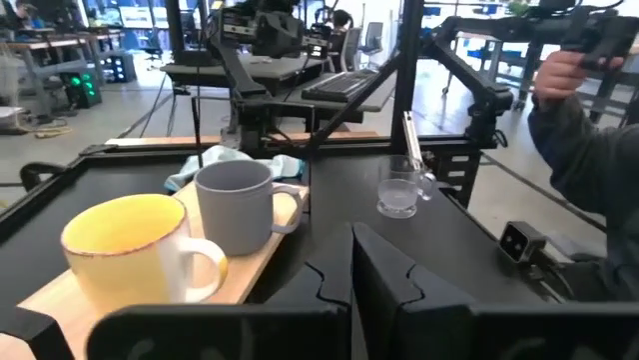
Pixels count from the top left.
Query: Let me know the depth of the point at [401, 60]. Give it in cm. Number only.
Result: 73.1
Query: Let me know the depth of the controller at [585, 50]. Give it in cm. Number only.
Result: 44.0
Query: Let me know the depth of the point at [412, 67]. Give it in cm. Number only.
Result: 73.4
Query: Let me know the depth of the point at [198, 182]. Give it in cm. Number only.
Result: 34.9
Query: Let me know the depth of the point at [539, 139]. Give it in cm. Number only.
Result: 54.9
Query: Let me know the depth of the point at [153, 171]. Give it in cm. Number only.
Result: 68.2
